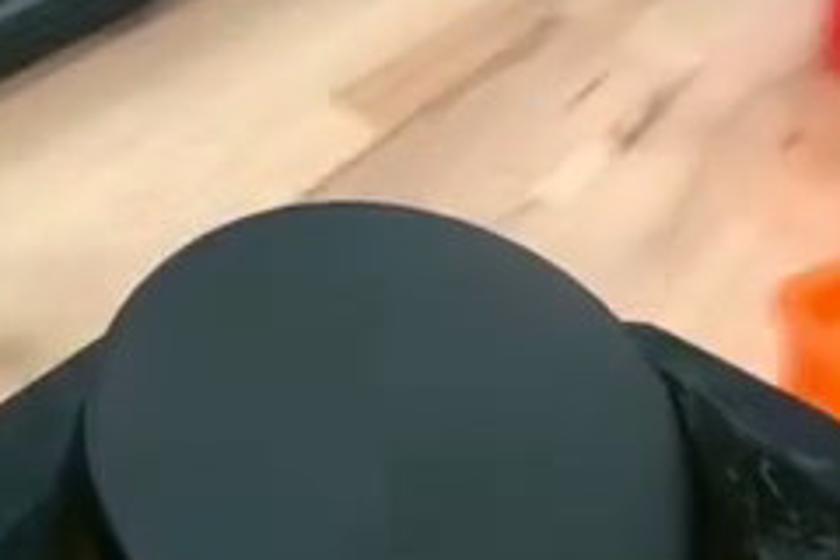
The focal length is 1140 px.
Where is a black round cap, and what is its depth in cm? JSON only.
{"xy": [393, 491], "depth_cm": 7.8}
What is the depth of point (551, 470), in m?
0.081
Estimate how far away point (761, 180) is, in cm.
31.5
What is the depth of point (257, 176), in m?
0.305
